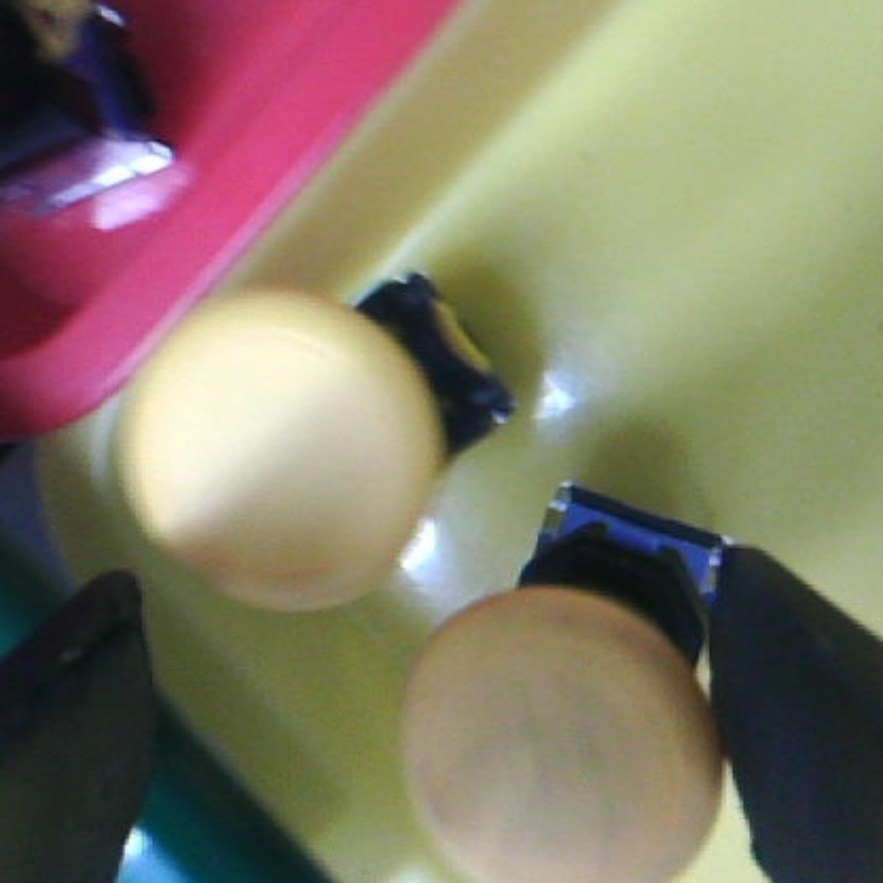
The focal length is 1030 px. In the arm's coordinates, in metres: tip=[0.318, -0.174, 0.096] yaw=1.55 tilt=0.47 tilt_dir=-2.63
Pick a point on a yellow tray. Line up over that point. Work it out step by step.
Yellow tray: at (848, 193)
Spot straight below the gripper: (437, 641)
Gap right in the image ≈ 0.056 m
Gap up in the image ≈ 0.061 m
Image right, in the arm's axes = (cos(yaw), sin(yaw)) = (cos(1.55), sin(1.55)) = (0.021, 1.000)
Image up, in the arm's axes = (-sin(yaw), cos(yaw)) = (-1.000, 0.021)
Move = gap right * image right + gap up * image up = 0.056 * (0.021, 1.000) + 0.061 * (-1.000, 0.021) = (-0.060, 0.057) m
Target = tip + move = (0.318, -0.174) + (-0.060, 0.057) = (0.258, -0.117) m
Distance to move = sqrt((-0.060)^2 + 0.057^2) = 0.083 m
Already lined up (within 0.02 m)? 0.083 >= 0.02, so no
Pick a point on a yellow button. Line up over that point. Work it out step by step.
Yellow button: at (562, 737)
Spot straight below the gripper: (437, 641)
Gap right in the image ≈ 0.014 m
Gap up in the image ≈ -0.008 m
Image right, in the arm's axes = (cos(yaw), sin(yaw)) = (cos(1.55), sin(1.55)) = (0.021, 1.000)
Image up, in the arm's axes = (-sin(yaw), cos(yaw)) = (-1.000, 0.021)
Move = gap right * image right + gap up * image up = 0.014 * (0.021, 1.000) + (-0.008) * (-1.000, 0.021) = (0.008, 0.014) m
Target = tip + move = (0.318, -0.174) + (0.008, 0.014) = (0.326, -0.160) m
Distance to move = sqrt(0.008^2 + 0.014^2) = 0.016 m
Already lined up (within 0.02 m)? 0.016 < 0.02, so yes
